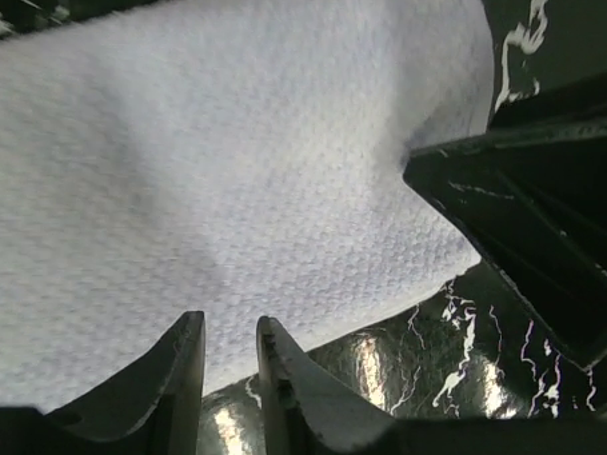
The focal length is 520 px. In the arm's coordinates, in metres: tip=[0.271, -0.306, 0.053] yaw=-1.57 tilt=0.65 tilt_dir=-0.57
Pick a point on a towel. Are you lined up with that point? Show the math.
Towel: at (28, 199)
Going straight down, the gripper lands at: (204, 302)
Gap right in the image ≈ -0.050 m
Gap up in the image ≈ 0.036 m
Image right, in the arm's axes = (cos(yaw), sin(yaw)) = (cos(-1.57), sin(-1.57)) = (0.001, -1.000)
Image up, in the arm's axes = (-sin(yaw), cos(yaw)) = (1.000, 0.001)
Move = gap right * image right + gap up * image up = -0.050 * (0.001, -1.000) + 0.036 * (1.000, 0.001) = (0.036, 0.050) m
Target = tip + move = (0.271, -0.306) + (0.036, 0.050) = (0.307, -0.256) m
Length of the move = sqrt(0.036^2 + 0.050^2) = 0.062 m
Lined up (within 0.02 m)? 0.062 >= 0.02, so no
